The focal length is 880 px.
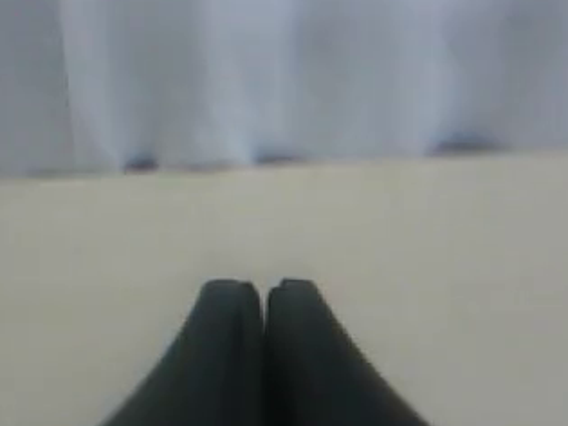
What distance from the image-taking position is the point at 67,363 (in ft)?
1.767

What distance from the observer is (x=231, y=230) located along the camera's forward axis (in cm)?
63.1

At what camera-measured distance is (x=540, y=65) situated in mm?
654

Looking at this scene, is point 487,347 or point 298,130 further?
point 298,130

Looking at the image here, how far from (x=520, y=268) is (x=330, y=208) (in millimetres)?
138

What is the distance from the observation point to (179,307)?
573 mm

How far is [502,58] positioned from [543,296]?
17.7 cm

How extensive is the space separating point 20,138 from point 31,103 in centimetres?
3.2

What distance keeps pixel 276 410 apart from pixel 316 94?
1.840 feet

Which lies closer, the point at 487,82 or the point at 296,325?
the point at 296,325

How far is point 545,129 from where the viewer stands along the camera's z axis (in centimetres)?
69.2

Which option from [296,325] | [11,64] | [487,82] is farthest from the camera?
[487,82]

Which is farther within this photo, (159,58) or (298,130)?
(298,130)

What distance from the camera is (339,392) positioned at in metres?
0.087

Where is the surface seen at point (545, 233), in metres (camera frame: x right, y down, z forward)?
(0.183, 0.014, 0.630)

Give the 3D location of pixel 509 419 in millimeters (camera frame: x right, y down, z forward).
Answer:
(126, 115, 512)

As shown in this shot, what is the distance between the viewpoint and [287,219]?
0.639m

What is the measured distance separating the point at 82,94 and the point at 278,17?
15.0 cm

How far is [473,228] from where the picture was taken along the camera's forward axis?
2.082ft

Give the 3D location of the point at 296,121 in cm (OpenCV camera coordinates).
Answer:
(0.9, -6.8, 66.1)

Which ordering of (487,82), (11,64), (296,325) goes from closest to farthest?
(296,325)
(11,64)
(487,82)

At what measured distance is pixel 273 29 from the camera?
1.994ft

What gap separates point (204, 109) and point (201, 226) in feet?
0.282
